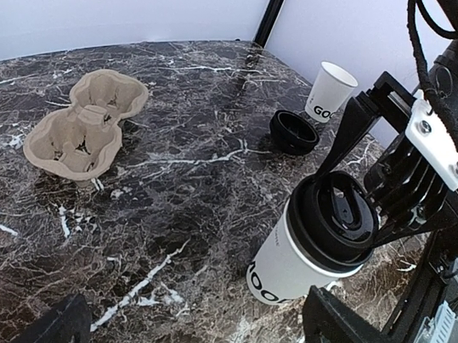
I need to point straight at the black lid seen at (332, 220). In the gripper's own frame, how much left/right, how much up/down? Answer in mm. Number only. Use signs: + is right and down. [101, 35]
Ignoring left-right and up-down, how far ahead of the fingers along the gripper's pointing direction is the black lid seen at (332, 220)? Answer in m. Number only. 0.096
